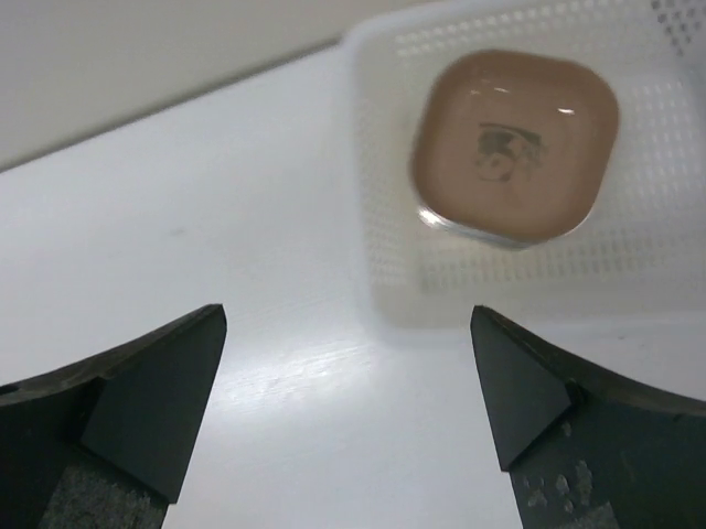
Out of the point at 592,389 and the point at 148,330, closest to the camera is the point at 592,389.
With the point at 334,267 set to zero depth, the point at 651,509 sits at -38 cm.
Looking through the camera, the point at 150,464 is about 10 cm away.
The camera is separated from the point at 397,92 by 40 cm.
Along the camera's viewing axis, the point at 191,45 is 42 cm out.
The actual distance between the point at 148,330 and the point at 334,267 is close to 22 cm.
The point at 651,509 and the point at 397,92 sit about 39 cm from each other.
